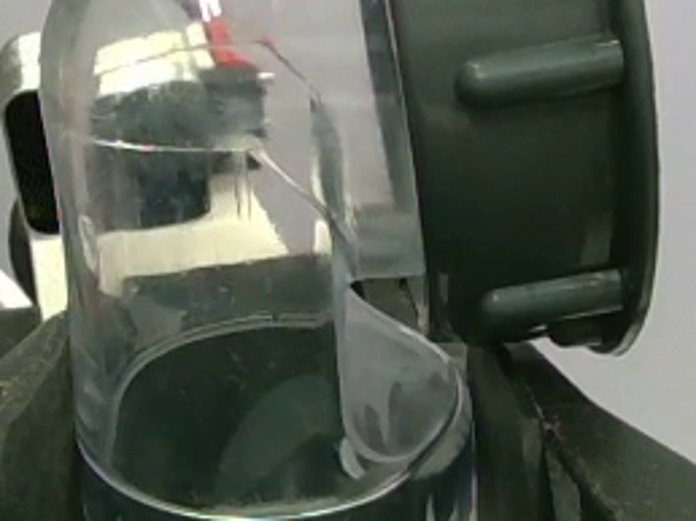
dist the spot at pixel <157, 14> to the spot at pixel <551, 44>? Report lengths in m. Estimated: 0.037 meters.
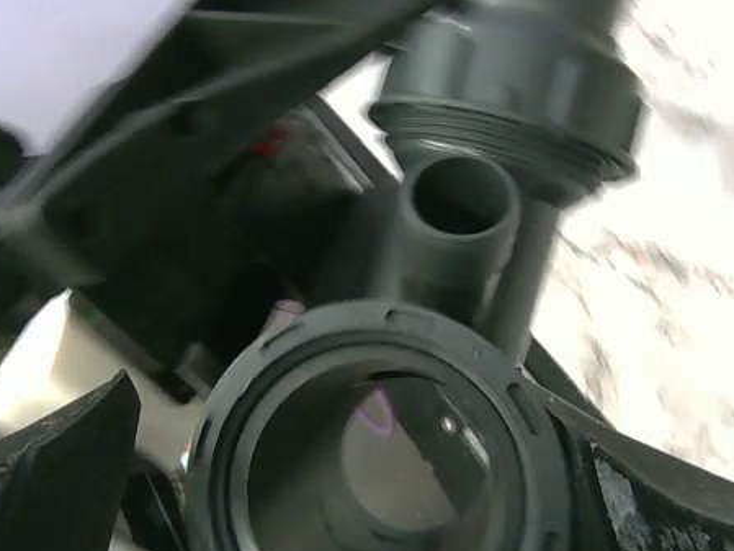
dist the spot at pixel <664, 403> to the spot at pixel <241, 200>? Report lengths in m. Estimated: 0.299 meters.
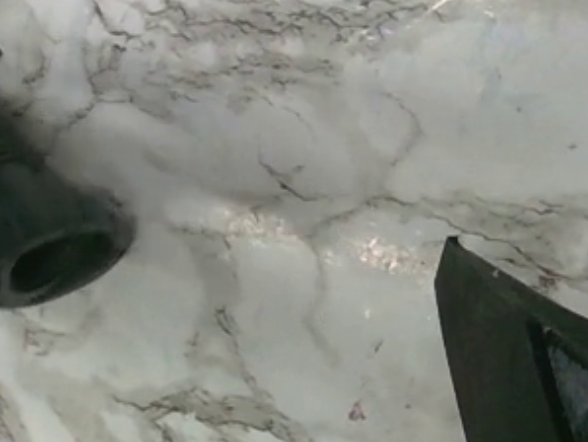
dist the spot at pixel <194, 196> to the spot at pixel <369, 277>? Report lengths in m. Estimated: 0.087 meters.
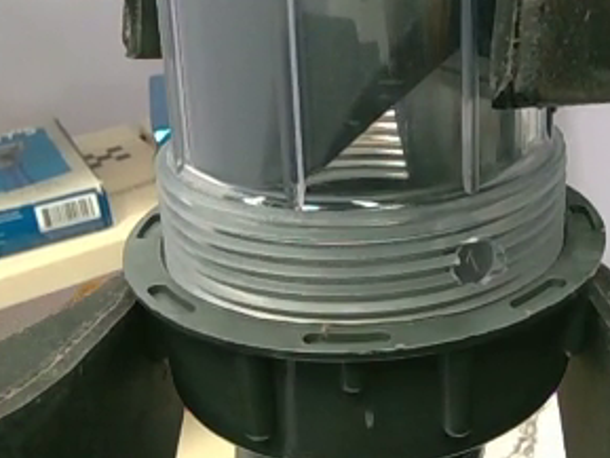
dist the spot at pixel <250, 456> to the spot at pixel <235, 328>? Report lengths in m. Estimated: 0.030 meters.
